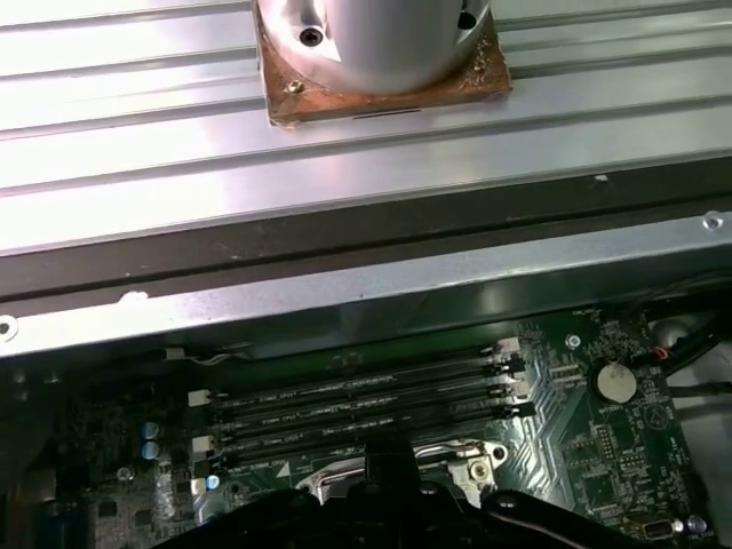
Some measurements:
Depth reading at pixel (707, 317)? Around 25.8 cm.
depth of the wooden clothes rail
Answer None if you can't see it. None
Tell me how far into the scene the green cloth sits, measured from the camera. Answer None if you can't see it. None
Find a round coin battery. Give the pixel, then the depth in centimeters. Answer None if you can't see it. (618, 381), 22.5 cm
